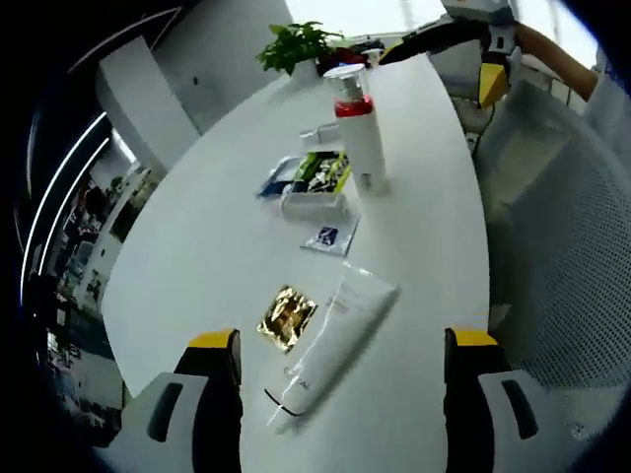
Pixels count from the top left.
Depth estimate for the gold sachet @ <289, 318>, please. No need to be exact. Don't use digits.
twenty-one centimetres
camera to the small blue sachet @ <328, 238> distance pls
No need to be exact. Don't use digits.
twenty-five centimetres
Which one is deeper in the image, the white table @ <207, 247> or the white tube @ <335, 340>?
the white table
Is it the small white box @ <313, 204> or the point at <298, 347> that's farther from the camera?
the small white box @ <313, 204>
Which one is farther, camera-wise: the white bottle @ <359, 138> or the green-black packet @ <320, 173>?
the green-black packet
